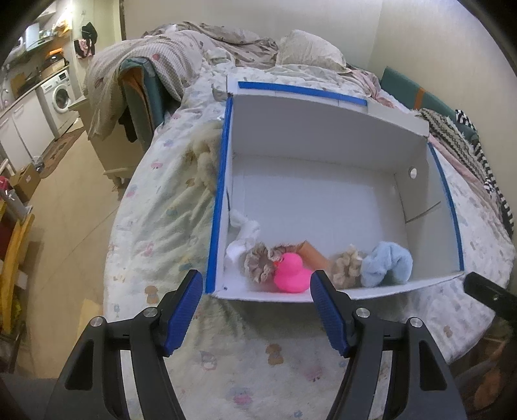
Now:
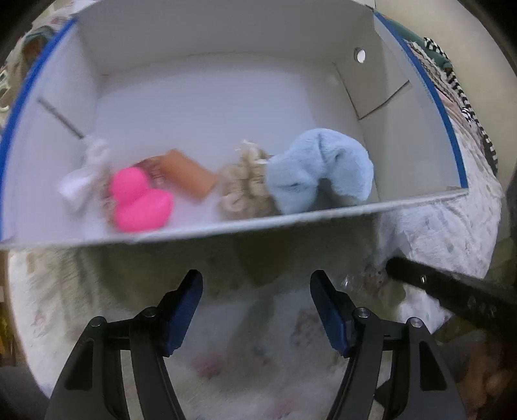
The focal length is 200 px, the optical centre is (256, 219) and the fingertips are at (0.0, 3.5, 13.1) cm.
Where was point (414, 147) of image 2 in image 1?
[436, 246]
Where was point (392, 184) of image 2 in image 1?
[421, 268]
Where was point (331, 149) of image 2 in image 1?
[396, 257]
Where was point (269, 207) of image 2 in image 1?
[355, 282]
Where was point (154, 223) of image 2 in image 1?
[303, 289]
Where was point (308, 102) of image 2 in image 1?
[378, 211]
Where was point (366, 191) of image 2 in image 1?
[408, 277]
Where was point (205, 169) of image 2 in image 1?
[324, 257]
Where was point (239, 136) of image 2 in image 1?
[337, 233]
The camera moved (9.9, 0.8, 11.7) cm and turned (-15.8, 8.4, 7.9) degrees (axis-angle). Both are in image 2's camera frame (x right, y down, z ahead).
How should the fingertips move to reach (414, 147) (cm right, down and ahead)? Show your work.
Match in image 1: (436, 246)
Lens distortion: too large to triangulate
Depth ≈ 13.9 cm
Right of the camera ≈ 15.5 cm
Down from the camera ≈ -7.1 cm
Offset = (right, down, depth) - fingertips = (15.5, -7.1, 13.9) - (0.0, 3.5, 13.1) = (15.5, -10.6, 0.8) cm
If I closed now, would that point be between the fingertips? no
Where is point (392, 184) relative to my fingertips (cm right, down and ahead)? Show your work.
Match in image 1: (421, 268)
Lens distortion: too large to triangulate
Depth ≈ 18.3 cm
Right of the camera ≈ 15.2 cm
Down from the camera ≈ -3.9 cm
Offset = (right, down, depth) - fingertips = (15.2, -3.9, 18.3) - (0.0, 3.5, 13.1) = (15.2, -7.4, 5.2) cm
If I closed now, would that point be between the fingertips? no
